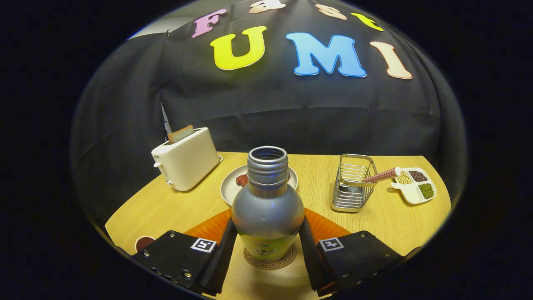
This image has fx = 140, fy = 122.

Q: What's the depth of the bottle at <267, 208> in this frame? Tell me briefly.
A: About 8.9 centimeters.
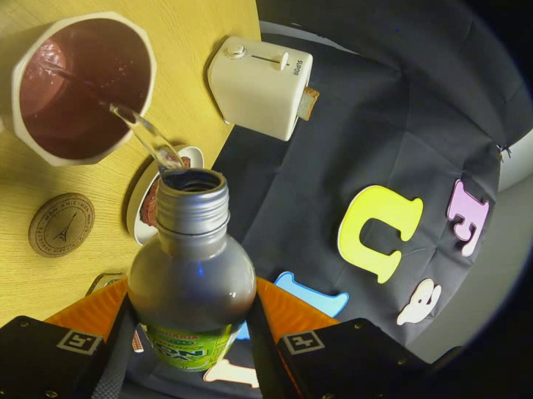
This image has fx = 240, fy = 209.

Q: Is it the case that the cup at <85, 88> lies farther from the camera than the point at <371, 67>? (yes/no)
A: No
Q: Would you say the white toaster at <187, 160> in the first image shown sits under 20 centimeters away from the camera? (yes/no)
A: No
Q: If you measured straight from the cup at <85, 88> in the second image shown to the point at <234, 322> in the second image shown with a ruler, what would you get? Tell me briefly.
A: approx 19.3 centimeters
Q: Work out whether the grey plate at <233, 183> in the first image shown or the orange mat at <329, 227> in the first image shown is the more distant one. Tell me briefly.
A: I'd go with the grey plate.
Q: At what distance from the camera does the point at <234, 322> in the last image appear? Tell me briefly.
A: Its depth is about 10.3 centimeters.
